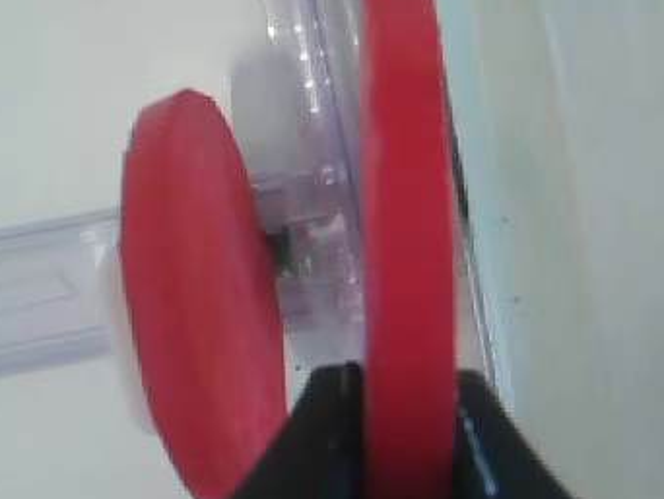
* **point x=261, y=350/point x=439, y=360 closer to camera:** point x=439, y=360
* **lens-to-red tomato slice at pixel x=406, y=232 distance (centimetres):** 9.7
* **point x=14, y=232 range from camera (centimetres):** 23.2
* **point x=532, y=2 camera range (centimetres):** 20.7
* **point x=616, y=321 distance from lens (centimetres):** 22.8
